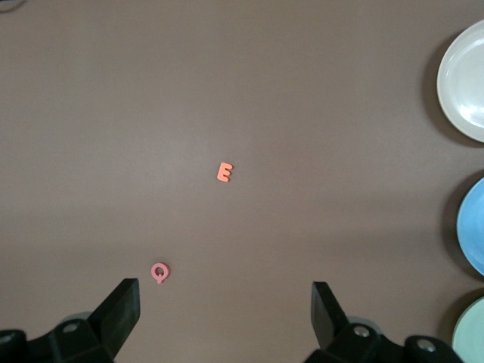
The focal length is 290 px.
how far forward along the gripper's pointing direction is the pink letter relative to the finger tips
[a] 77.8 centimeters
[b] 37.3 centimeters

[b]

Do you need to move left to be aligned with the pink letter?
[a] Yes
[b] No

[a]

